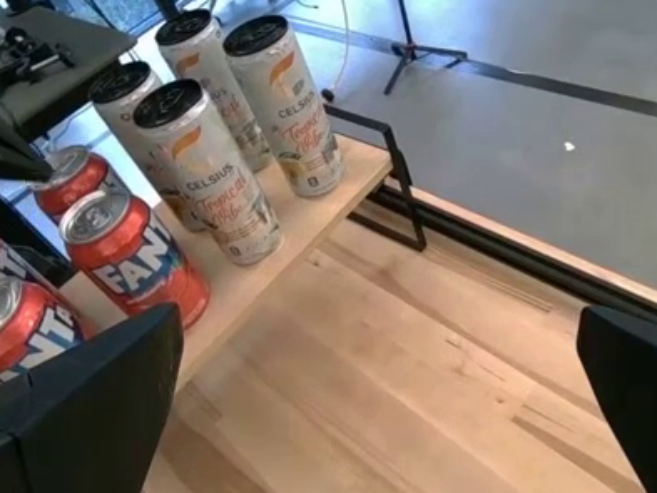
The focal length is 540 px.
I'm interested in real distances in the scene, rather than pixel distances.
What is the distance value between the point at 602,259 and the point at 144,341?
163.7 centimetres

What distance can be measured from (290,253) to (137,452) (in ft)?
1.264

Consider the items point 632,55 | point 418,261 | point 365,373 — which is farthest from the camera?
point 632,55

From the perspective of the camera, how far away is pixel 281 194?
52.6cm

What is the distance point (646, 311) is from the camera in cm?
47.9

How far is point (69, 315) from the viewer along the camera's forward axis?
0.385m

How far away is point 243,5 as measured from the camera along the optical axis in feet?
11.211

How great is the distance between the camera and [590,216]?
5.297 ft

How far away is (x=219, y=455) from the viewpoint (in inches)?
21.01

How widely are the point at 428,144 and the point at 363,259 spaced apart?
1.524m

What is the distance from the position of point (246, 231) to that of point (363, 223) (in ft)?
0.837

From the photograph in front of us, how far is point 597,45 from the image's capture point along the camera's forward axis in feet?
6.969

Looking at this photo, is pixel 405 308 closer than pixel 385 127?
No

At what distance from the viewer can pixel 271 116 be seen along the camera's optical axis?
44.1cm

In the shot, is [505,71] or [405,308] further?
[505,71]

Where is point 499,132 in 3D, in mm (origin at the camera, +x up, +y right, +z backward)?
(421, 632, -1980)

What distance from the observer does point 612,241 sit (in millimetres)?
1538

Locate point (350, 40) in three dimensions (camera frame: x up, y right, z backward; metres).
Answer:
(1.063, 0.113, -2.771)

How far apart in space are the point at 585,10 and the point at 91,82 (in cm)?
219.1

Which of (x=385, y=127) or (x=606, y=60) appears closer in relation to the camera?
(x=385, y=127)

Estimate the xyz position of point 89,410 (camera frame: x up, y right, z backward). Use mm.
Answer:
(-22, -32, -73)

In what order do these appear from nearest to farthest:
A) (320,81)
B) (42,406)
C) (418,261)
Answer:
(42,406) → (418,261) → (320,81)

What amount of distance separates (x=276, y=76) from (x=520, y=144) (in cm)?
167.6
